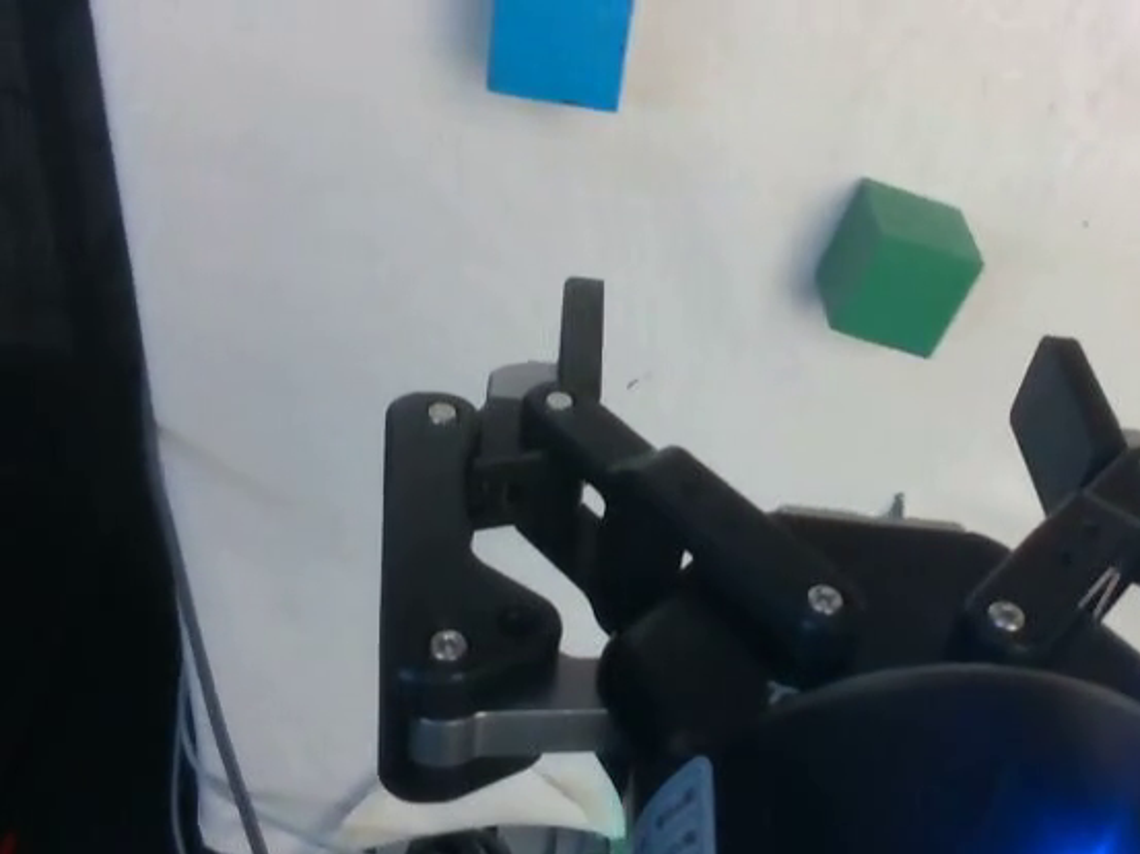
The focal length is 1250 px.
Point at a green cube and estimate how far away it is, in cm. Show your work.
Pixel: (901, 267)
Edge pixels: (863, 339), (931, 198)
Size in pixels = √((931 − 863)² + (339 − 198)²) = 157 px
Real size ≈ 6.9 cm
Depth = focal length × real size / size in pixels = 1250 × 6.9 / 157 = 54.9 cm
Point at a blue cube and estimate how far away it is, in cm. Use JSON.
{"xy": [559, 50], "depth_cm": 46.0}
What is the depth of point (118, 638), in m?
1.204
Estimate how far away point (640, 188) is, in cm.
54.9
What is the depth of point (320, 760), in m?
0.788
